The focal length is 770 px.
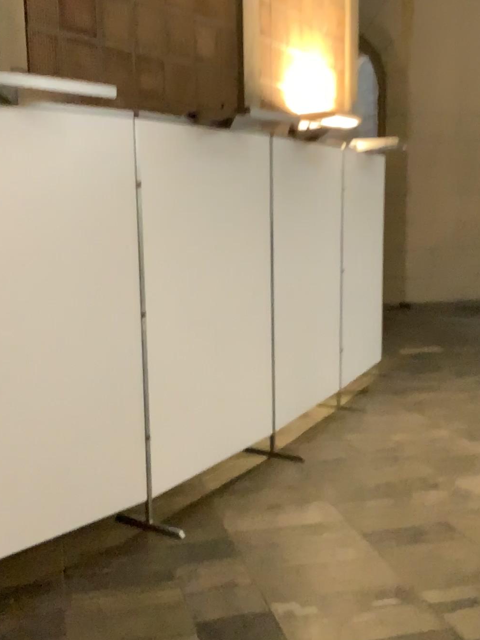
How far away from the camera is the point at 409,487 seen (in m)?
4.14

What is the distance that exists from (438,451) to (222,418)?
54.4 inches

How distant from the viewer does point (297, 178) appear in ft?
15.9

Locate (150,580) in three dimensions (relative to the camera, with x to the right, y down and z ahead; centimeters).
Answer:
(-37, 108, 319)

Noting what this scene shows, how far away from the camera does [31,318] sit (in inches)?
123

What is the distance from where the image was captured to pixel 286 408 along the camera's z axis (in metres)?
4.94

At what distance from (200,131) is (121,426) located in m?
1.53

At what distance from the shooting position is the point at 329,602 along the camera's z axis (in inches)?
118

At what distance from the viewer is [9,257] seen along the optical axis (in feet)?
9.93

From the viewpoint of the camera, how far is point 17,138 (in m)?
3.00

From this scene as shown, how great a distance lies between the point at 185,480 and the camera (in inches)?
158

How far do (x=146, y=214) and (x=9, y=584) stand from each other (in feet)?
5.61

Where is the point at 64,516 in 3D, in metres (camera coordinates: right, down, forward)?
(-0.77, 0.85, 3.35)

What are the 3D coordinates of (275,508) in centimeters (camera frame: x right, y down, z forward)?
(18, 96, 390)

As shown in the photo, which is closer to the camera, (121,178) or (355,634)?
(355,634)

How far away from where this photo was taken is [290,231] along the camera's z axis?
4.82 metres

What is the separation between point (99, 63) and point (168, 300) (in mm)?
1186

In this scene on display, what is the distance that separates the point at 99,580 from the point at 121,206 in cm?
161

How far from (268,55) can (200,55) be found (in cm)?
60
